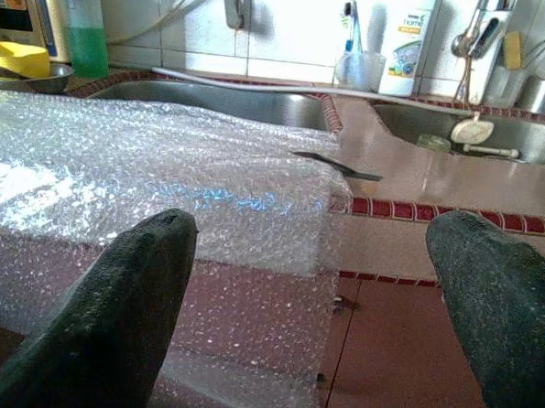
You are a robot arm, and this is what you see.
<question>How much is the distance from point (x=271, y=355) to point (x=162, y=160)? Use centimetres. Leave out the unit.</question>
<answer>20.7</answer>
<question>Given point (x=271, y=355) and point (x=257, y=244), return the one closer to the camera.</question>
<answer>point (x=257, y=244)</answer>
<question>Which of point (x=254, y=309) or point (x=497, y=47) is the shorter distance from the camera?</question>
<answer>point (x=254, y=309)</answer>
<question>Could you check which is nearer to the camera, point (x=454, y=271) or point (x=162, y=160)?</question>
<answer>point (x=454, y=271)</answer>
